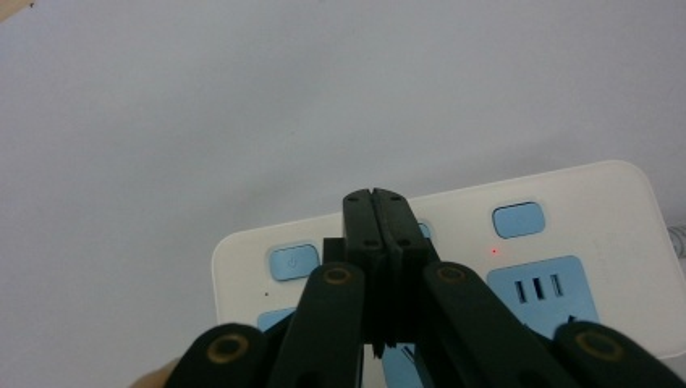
Between the small red light at x=492, y=251 and the spot at pixel x=366, y=144, the one that comes first in depth is the small red light at x=492, y=251.
Between the small red light at x=492, y=251 and the strip at x=584, y=201, the distance is 3.9 centimetres.
From the lens, the strip at x=584, y=201 is about 12.8 centimetres away.
The distance from the camera to the spot at pixel x=193, y=151 is 17.3 centimetres.
The spot at pixel x=262, y=151 is more remote from the camera than the spot at pixel x=602, y=183 by 4.2 centimetres.
